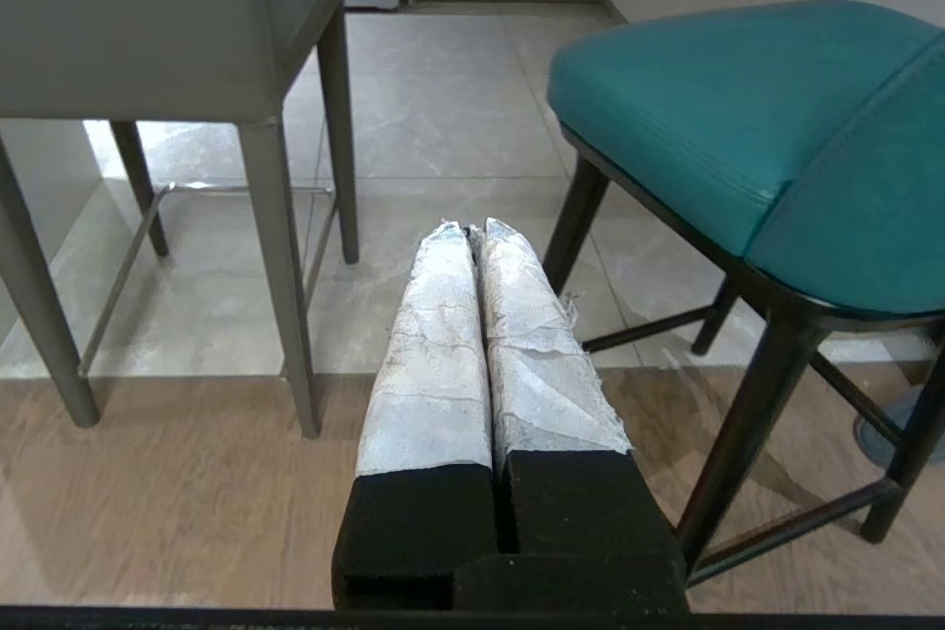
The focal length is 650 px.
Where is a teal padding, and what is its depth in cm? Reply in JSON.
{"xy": [706, 96], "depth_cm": 53.4}
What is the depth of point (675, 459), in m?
1.009
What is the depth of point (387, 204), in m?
1.501
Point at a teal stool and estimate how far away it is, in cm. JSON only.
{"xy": [886, 179], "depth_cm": 37.5}
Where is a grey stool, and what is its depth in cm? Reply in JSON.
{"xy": [114, 17], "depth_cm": 58.4}
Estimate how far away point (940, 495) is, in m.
0.969
